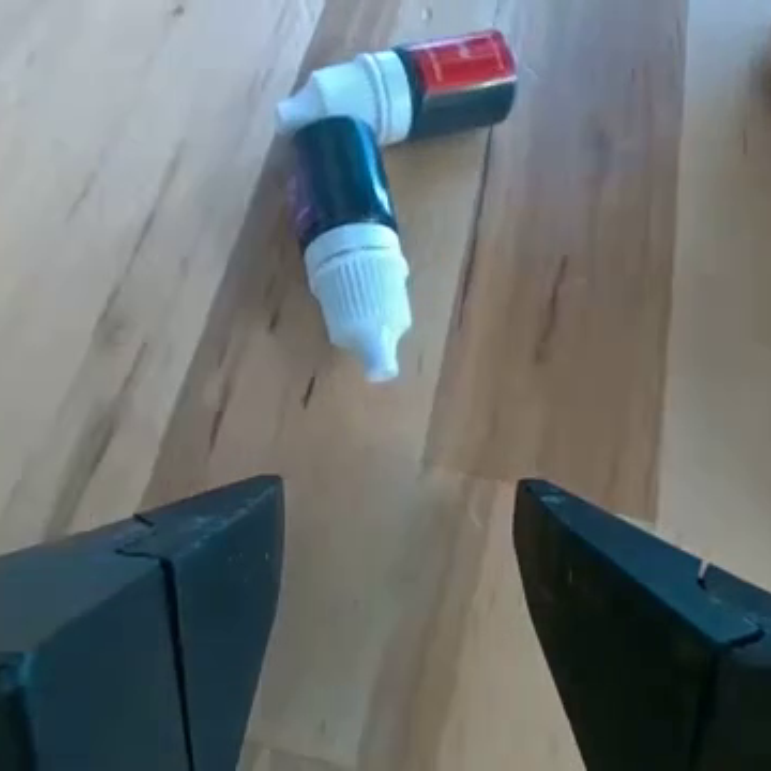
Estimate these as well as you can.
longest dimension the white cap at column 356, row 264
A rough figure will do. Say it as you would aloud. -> Twenty-six millimetres
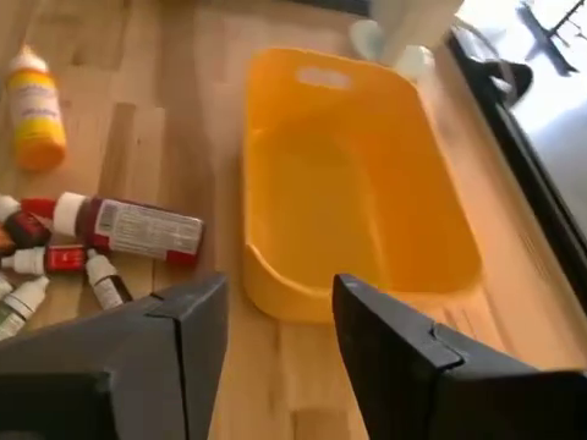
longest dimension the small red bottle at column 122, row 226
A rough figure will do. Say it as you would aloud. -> One hundred nineteen millimetres
